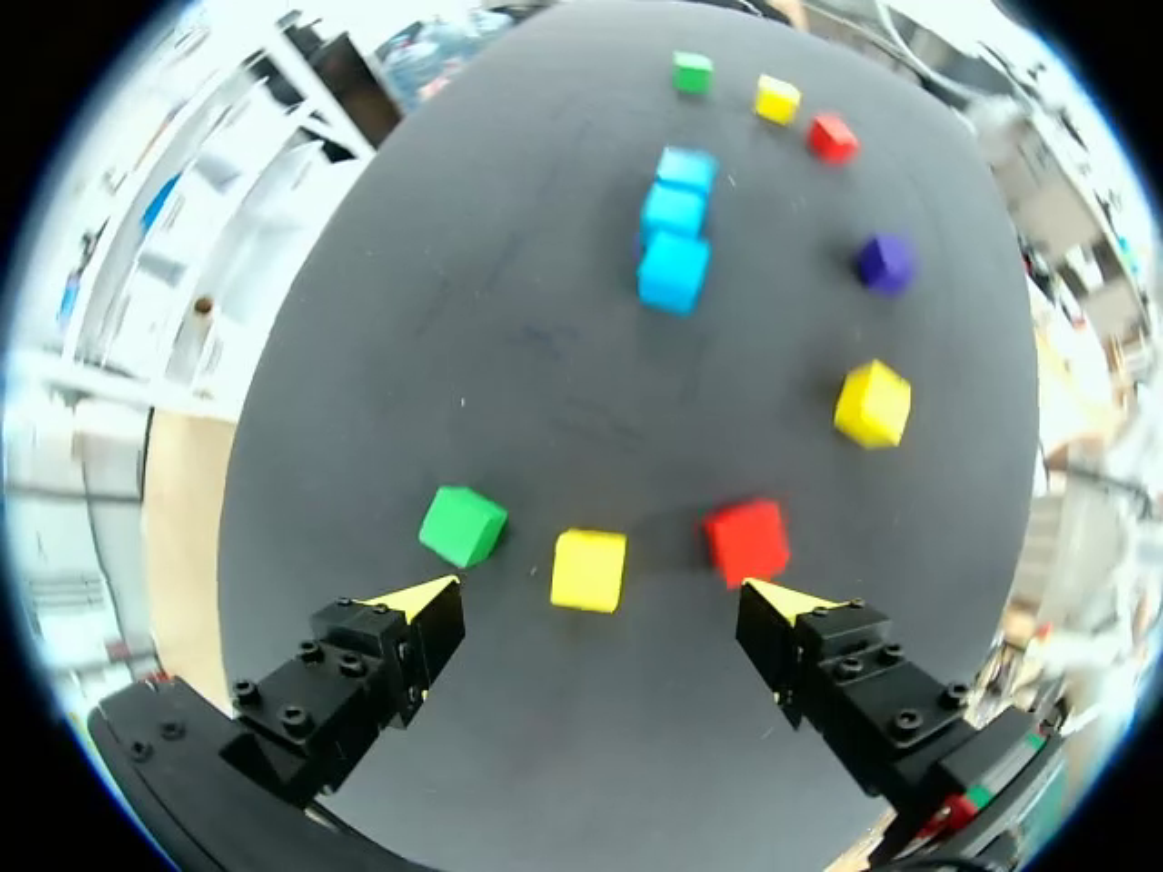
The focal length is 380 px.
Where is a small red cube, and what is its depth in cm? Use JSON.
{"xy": [749, 540], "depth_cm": 15.8}
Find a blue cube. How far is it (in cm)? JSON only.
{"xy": [673, 271], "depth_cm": 17.4}
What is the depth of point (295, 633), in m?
0.200
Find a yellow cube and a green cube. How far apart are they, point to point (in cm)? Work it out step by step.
Yellow cube: pixel (587, 554), depth ≈ 16.4 cm
Green cube: pixel (462, 525), depth ≈ 17.2 cm
Difference across the image ≈ 6.1 cm
Depth difference = 17.2 - 16.4 = 0.8 cm
Total distance = sqrt(difference across the image^2 + depth difference^2) = sqrt(6.1^2 + 0.8^2) = 6.2 cm
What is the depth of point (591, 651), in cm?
18.5
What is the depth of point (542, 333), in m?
0.208
